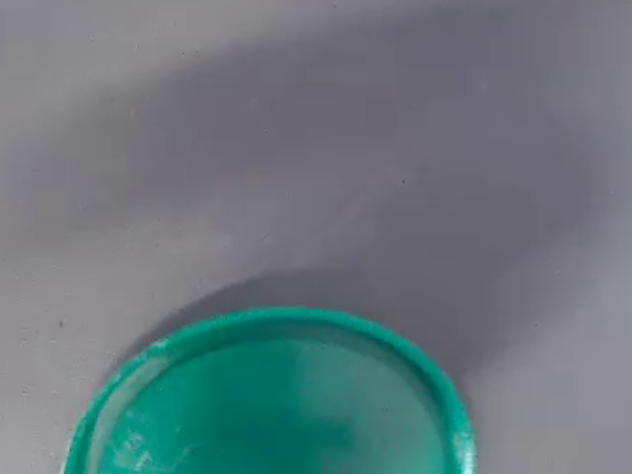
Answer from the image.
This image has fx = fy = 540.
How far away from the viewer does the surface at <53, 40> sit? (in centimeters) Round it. 9
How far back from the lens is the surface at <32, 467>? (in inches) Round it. 3
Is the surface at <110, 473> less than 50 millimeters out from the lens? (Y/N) N
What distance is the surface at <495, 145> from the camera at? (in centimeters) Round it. 11
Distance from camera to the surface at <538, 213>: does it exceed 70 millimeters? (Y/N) Y
